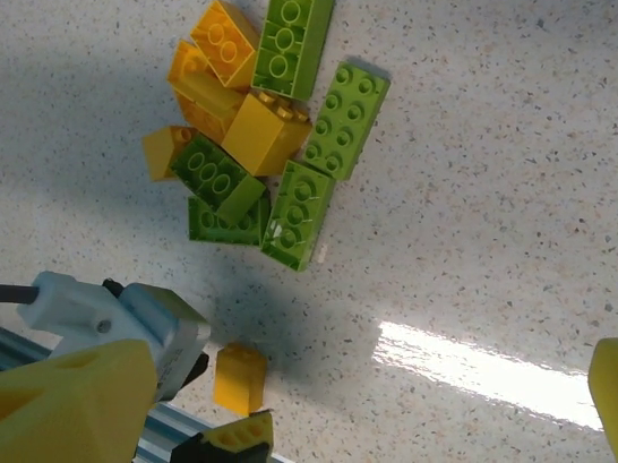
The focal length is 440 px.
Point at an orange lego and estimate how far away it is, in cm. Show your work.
Location: (267, 131)
Edge pixels: (235, 116), (295, 153)
Apparent span = sqrt((295 - 235)^2 + (153 - 116)^2) = 70 px
Actual span: about 4.1 cm
Distance from the camera = focal length * actual span / apparent span = 440 * 4.1 / 70 = 25.8 cm
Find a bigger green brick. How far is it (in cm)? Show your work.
Location: (300, 7)
Edge pixels: (263, 32), (322, 46)
Apparent span = sqrt((322 - 263)^2 + (46 - 32)^2) = 61 px
Actual span: about 3.7 cm
Distance from the camera = focal length * actual span / apparent span = 440 * 3.7 / 61 = 26.7 cm
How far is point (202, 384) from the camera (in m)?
0.335
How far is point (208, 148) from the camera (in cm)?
28.9
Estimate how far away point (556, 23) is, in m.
0.216
